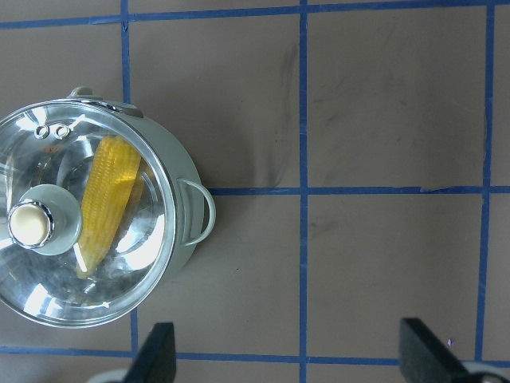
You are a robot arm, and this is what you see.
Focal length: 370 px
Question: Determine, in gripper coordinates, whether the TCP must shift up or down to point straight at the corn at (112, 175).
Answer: up

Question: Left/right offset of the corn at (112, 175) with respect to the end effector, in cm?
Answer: left 17.8 cm

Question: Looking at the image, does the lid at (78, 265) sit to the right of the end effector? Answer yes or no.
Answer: no

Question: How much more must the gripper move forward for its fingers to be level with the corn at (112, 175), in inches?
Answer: 10.6 in

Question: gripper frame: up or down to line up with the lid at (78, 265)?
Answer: down

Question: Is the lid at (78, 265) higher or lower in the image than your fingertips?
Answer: higher

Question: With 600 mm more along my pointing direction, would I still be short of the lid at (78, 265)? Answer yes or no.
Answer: no

